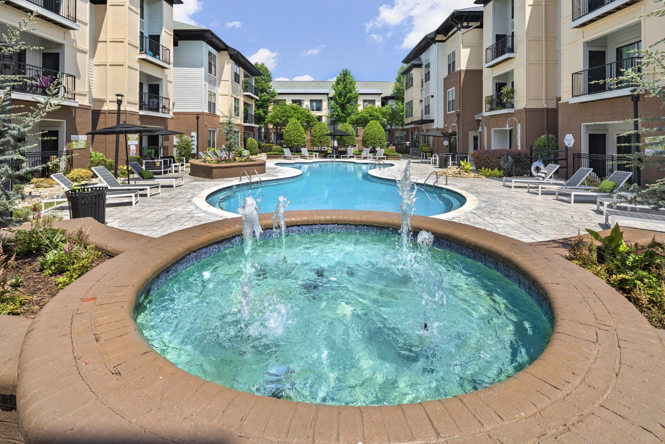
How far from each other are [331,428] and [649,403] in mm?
2140

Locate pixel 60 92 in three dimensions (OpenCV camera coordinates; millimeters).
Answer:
(-13433, -6379, 19641)

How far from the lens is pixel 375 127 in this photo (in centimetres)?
4503

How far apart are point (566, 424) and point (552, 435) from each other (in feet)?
0.54

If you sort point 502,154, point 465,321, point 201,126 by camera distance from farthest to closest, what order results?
1. point 201,126
2. point 502,154
3. point 465,321

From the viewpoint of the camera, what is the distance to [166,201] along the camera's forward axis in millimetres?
13438

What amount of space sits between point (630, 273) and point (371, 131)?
1620 inches

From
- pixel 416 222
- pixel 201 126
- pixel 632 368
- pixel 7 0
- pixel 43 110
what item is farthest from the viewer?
pixel 201 126

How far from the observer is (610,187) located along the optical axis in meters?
12.8

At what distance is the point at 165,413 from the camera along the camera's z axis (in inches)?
101

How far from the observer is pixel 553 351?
133 inches

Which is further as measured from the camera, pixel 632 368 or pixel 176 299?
pixel 176 299

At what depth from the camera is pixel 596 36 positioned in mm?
17984

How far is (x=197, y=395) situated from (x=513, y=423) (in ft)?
6.88

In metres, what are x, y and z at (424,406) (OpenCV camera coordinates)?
(0.62, 1.25, 2.69)

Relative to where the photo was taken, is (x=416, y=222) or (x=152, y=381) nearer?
(x=152, y=381)

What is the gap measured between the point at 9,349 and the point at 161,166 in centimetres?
2251

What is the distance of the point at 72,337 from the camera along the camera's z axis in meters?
3.46

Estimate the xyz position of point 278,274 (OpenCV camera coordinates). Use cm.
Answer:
(-93, 90, 681)

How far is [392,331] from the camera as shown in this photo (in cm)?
482

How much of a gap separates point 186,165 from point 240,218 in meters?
22.4

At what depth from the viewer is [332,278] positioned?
6.61m

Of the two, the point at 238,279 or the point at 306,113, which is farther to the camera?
the point at 306,113
